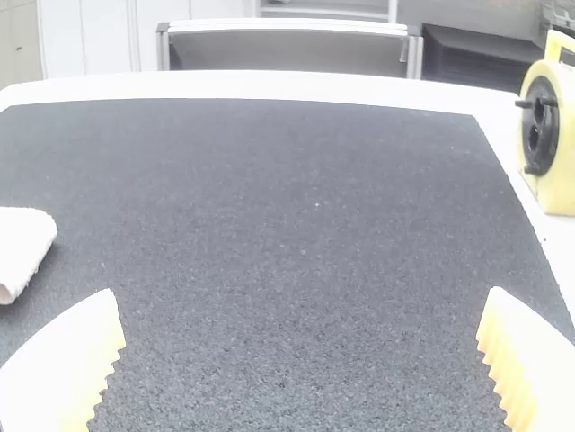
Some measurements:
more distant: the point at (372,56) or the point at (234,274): point at (372,56)
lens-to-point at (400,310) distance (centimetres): 39
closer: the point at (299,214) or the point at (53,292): point at (53,292)
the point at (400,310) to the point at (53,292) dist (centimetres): 31
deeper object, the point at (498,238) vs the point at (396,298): point at (498,238)
